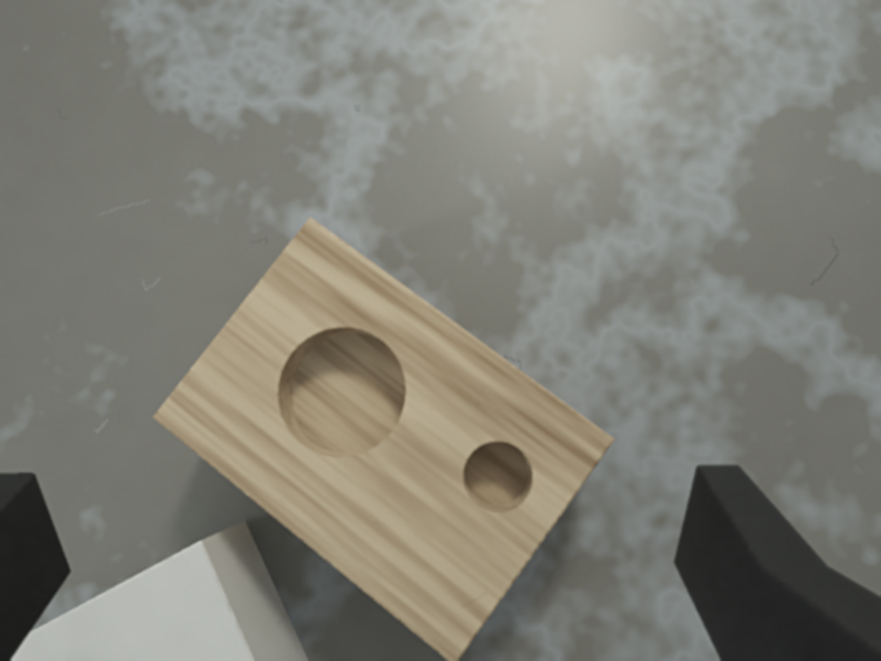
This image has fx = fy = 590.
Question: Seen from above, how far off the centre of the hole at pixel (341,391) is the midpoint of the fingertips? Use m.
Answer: 0.03 meters

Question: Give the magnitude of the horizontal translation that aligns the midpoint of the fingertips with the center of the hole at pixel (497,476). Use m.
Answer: 0.02 meters

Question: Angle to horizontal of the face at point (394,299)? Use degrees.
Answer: 0°

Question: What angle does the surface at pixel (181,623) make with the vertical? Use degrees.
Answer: 90°

